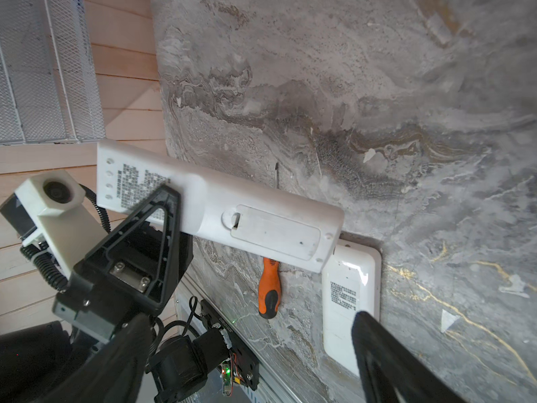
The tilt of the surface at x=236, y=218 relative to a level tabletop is 40 degrees.
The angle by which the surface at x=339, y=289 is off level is 2 degrees.
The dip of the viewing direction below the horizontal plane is 42 degrees.
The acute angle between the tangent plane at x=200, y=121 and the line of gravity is 90 degrees.
